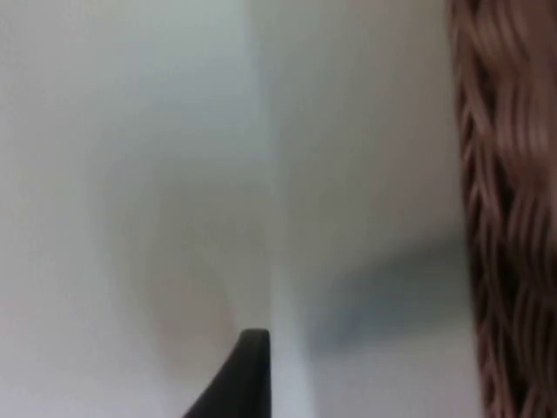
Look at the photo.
In camera coordinates, pixel (425, 394) has a depth of 0.144 metres.
Looking through the camera, pixel (304, 307) is about 0.134 metres away.
Behind pixel (33, 328), at a greater camera distance, sits pixel (345, 376), by 0.023 metres.
